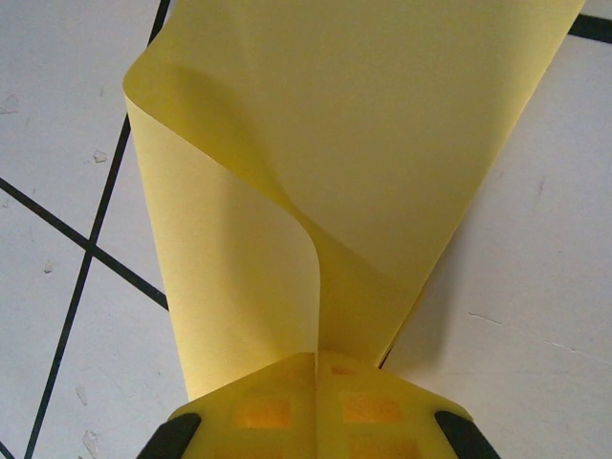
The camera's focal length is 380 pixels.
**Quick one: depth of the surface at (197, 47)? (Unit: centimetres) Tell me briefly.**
The surface at (197, 47) sits 10.5 cm from the camera.

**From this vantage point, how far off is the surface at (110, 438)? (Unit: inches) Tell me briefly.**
The camera sees the surface at (110, 438) at a depth of 5.1 in.

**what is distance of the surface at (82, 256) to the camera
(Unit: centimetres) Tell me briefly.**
Seen from the camera, the surface at (82, 256) lies at a depth of 13.1 cm.

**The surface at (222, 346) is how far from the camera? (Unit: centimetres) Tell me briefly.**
From where the picture was taken, the surface at (222, 346) is about 10.6 cm away.

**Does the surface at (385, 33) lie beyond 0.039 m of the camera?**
Yes

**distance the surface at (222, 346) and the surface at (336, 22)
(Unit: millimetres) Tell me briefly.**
Measured point to point, the surface at (222, 346) and the surface at (336, 22) are 90 mm apart.

